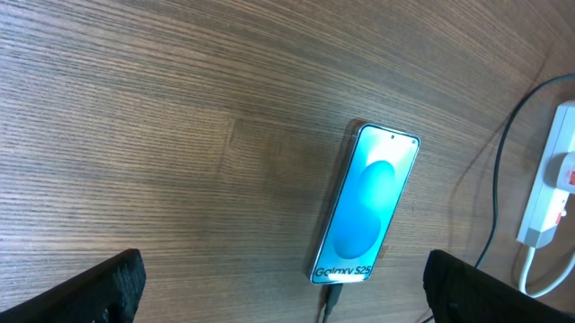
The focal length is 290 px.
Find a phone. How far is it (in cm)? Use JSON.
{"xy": [384, 149], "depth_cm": 23.4}
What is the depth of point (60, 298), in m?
0.062
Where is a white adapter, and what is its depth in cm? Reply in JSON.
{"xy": [553, 183], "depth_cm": 36.8}
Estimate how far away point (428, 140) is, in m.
0.268
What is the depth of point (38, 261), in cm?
16.0
